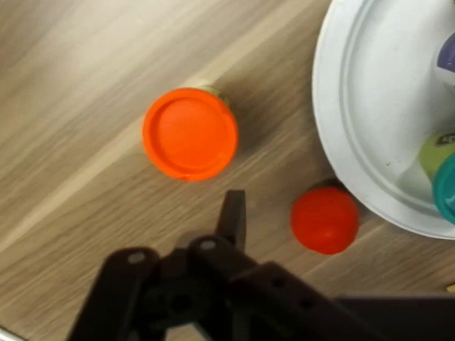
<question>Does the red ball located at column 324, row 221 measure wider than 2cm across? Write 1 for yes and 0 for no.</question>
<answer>1</answer>
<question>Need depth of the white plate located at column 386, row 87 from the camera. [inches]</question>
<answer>The depth is 10.1in.</answer>
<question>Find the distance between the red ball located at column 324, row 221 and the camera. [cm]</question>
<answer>Depth: 24.4cm.</answer>
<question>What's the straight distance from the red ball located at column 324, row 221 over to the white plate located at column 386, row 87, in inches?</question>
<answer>Just about 3.7in.</answer>
